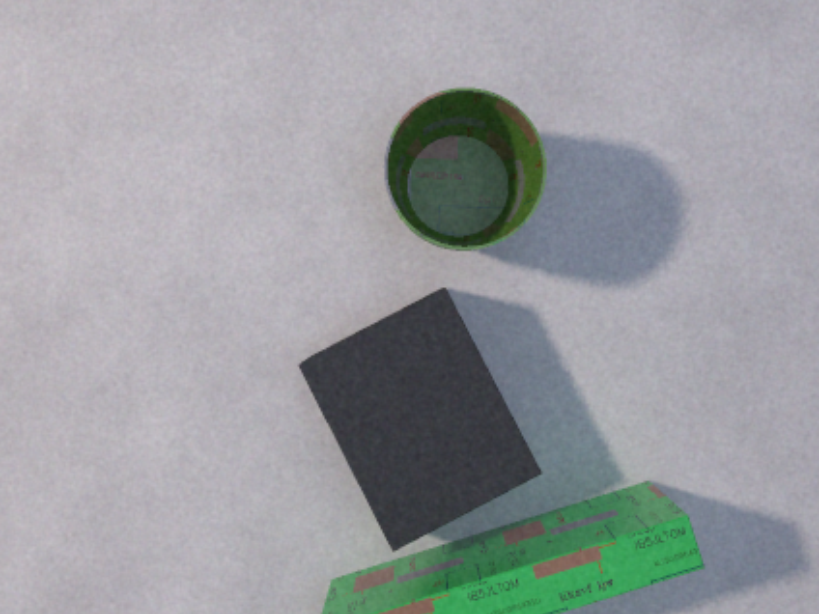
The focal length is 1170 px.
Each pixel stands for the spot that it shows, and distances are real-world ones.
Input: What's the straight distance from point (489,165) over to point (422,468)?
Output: 17.7 centimeters
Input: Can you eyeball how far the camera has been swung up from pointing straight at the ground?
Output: 1 deg
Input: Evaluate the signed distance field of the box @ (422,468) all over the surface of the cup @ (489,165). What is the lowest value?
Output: 2.0 centimeters
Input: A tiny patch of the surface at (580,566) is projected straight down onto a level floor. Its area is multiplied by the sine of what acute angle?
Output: 90 deg
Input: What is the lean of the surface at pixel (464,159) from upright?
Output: 90 deg
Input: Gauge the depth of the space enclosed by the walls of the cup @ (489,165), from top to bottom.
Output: 10.4 centimeters
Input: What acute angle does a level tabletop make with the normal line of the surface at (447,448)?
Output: 90 deg
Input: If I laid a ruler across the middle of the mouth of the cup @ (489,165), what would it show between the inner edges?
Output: 7.6 centimeters
